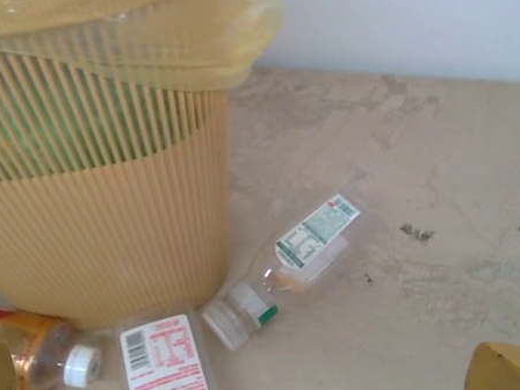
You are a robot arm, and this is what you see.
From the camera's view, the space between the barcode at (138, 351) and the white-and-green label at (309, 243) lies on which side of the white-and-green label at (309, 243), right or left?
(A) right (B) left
B
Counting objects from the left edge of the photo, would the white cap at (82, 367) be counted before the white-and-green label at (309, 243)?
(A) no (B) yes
B
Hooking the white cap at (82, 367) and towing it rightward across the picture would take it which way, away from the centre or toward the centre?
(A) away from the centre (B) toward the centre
B
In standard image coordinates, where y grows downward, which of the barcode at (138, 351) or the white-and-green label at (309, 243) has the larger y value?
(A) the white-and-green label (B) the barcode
B
